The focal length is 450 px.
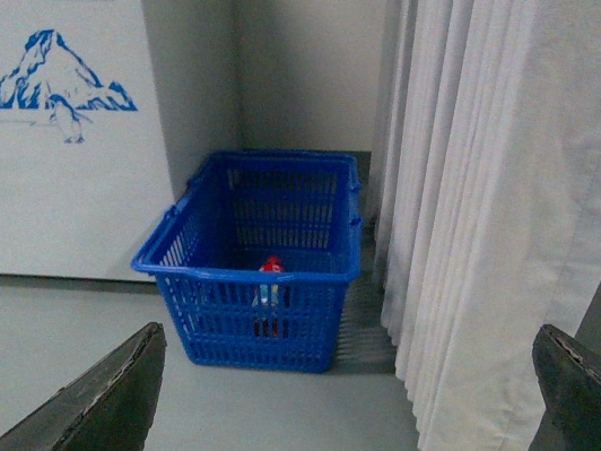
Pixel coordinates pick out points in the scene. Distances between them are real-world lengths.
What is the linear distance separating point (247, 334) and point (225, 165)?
391 millimetres

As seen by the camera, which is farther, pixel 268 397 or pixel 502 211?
pixel 268 397

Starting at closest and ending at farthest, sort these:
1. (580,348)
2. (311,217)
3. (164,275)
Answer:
1. (580,348)
2. (164,275)
3. (311,217)

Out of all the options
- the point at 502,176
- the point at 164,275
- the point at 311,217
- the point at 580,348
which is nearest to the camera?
the point at 580,348

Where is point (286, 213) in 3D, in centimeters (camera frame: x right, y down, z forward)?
(-3.1, -2.7, 100.9)

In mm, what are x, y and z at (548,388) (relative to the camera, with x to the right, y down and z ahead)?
(52, 34, 92)

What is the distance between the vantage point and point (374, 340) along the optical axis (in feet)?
2.725

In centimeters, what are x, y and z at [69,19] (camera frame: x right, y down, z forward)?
(-33.8, -30.1, 66.7)

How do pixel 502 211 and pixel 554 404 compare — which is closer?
pixel 554 404

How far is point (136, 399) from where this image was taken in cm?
8.5

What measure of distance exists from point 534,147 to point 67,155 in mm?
721

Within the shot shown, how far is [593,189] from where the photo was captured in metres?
0.362

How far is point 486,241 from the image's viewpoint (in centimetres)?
39.3

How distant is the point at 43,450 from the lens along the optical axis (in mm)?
64

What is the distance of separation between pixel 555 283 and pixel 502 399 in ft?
0.554

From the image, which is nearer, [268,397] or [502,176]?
[502,176]

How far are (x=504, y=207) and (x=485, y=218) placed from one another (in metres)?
0.020

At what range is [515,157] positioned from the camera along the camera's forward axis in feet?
1.152

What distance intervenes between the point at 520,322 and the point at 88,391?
1.451 feet

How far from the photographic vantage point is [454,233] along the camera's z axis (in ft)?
1.528

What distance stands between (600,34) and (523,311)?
245 mm

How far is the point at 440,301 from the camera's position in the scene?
515 millimetres

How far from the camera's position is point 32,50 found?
0.690m
